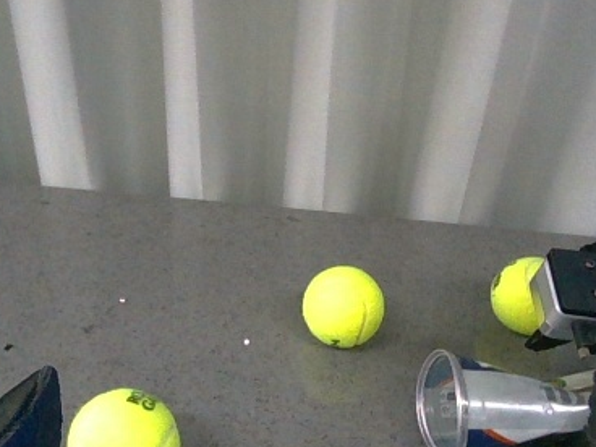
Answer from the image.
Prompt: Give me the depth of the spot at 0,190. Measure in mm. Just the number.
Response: 739

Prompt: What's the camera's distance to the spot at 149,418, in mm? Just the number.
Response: 376

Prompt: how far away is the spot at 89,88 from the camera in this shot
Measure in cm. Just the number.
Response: 70.0

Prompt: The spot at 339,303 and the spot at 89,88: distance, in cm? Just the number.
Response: 38.3

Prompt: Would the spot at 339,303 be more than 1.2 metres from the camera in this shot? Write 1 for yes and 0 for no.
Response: 0

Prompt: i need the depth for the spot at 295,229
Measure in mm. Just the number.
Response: 716

